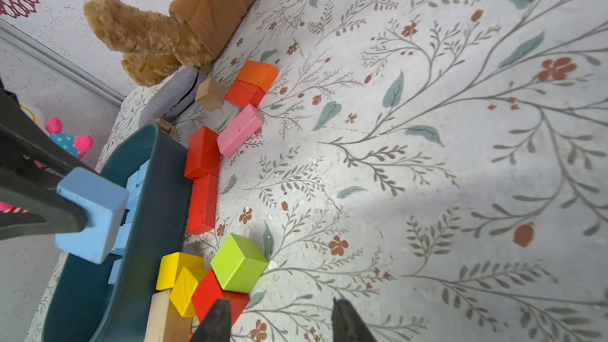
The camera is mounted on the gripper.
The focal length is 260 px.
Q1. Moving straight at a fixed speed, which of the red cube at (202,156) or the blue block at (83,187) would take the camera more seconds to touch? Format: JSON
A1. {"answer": "the red cube"}

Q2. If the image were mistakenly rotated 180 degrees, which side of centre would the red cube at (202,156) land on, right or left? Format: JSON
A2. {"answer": "right"}

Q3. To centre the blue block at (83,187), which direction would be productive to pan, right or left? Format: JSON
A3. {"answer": "left"}

